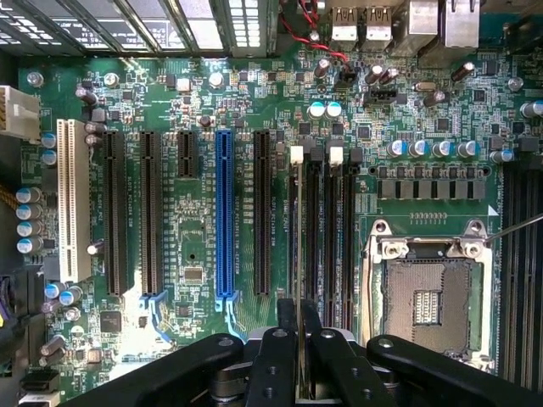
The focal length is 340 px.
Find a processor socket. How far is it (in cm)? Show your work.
Pixel: (428, 298)
Opposite edges: (361, 294), (491, 294)
Size in the image = 491 - 361 = 130 px
True size ≈ 7.7 cm
Depth = focal length · true size / size in the image = 340 · 7.7 / 130 = 20.1 cm
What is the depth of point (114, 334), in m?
0.191
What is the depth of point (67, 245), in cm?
17.3
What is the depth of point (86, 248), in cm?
18.3
